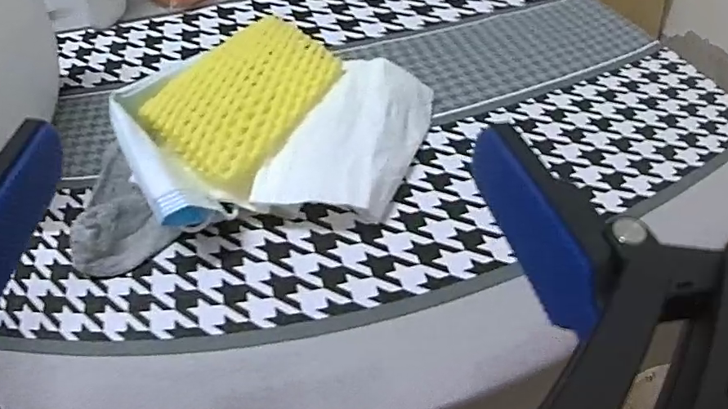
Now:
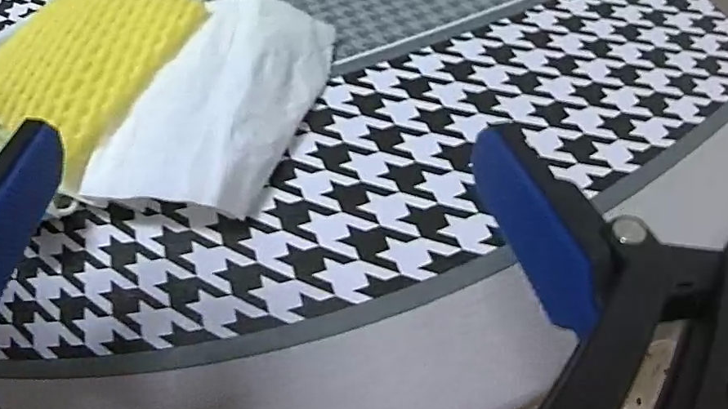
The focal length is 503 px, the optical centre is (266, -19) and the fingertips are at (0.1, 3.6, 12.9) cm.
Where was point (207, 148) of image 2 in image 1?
[357, 168]
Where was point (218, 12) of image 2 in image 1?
[351, 70]
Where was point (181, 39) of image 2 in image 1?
[327, 88]
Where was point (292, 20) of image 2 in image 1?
[406, 80]
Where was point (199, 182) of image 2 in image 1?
[354, 192]
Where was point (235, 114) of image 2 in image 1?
[375, 145]
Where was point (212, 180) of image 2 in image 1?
[363, 191]
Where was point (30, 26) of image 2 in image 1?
[201, 65]
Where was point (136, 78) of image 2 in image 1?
[296, 114]
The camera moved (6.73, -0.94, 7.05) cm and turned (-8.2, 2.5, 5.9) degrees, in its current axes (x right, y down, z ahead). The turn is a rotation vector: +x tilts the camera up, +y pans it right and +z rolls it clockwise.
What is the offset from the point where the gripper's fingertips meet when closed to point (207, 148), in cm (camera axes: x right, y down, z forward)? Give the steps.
In image 1: (357, 168)
Lens distortion: too large to triangulate
Depth by eye: about 18.9 cm
Right of the camera: about -2.3 cm
Down from the camera: about 6.5 cm
From the fingertips = (right, down, depth) - fingertips = (-2.3, 6.5, 18.9) - (0.1, 3.6, 12.9) = (-2.4, 2.9, 6.0) cm
Between the fingers? no
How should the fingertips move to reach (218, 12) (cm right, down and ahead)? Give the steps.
In image 1: (351, 70)
Lens distortion: small
With the camera's turn undone = (351, 70) rotated by (8.2, -2.5, -5.9) degrees = (332, -11)
Parallax in x = 332 - 218 = 114 px
Pixels from centre = 332 - 266 = 66 px
Depth = (focal length * move right - pixels from centre * move ahead) / parallax = (503 * 6.73 - 66 * 7.05) / 114 = (3385.19 - 465.3) / 114 = 2919.89 / 114 = 25.6 cm
Right of the camera = (x - centre x) * depth / focal length = (218 - 266) * 25.6 / 503 = -2.4 cm
Down from the camera = (y - centre y) * depth / focal length = (12 - (-19)) * 25.6 / 503 = 1.6 cm
From the fingertips = (right, down, depth) - fingertips = (-2.4, 1.6, 25.6) - (0.1, 3.6, 12.9) = (-2.5, -2.0, 12.7) cm
Between the fingers? no
